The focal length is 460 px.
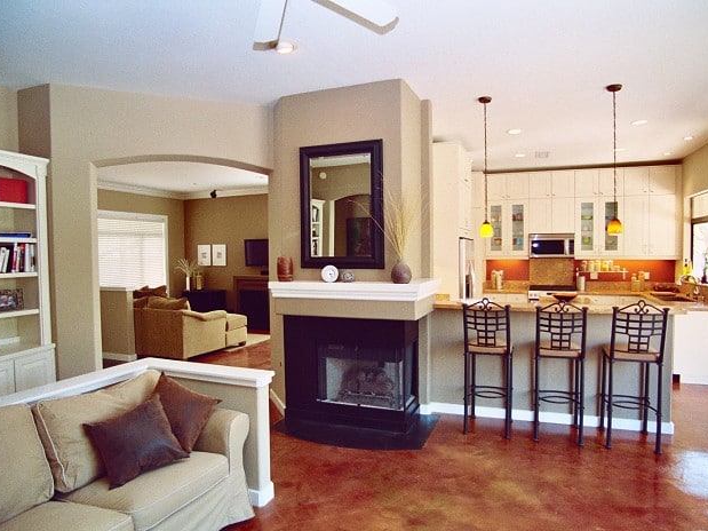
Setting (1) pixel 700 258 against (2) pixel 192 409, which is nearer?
(2) pixel 192 409

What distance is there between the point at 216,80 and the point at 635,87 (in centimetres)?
357

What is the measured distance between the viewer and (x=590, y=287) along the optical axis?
7.38 metres

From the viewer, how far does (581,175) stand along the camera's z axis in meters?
7.16

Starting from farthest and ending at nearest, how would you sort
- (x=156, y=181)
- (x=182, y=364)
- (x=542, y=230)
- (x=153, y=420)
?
(x=156, y=181), (x=542, y=230), (x=182, y=364), (x=153, y=420)

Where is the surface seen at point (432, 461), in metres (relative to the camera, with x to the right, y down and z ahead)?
(0.59, 1.45, 3.37)

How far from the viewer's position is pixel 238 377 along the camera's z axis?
9.27ft

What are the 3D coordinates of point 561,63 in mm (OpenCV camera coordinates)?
(1567, -1527, 3417)

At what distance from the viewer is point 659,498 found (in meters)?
2.80

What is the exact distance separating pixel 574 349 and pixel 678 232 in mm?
4382

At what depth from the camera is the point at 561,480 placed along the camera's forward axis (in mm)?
3054

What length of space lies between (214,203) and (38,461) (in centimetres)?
859

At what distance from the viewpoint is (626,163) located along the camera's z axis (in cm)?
699

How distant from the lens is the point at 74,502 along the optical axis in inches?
84.9

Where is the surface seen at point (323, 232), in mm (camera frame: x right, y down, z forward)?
(-275, -293, 4138)

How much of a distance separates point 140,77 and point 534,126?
3.99m

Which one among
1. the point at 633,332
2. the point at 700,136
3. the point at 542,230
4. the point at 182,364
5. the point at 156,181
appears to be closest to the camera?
the point at 182,364

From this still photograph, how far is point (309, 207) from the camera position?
165 inches

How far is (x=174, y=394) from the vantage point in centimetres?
270

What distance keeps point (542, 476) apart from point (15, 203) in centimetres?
450

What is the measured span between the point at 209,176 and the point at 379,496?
6.87 meters

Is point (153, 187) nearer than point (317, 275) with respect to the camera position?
No

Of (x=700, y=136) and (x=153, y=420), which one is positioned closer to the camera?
(x=153, y=420)
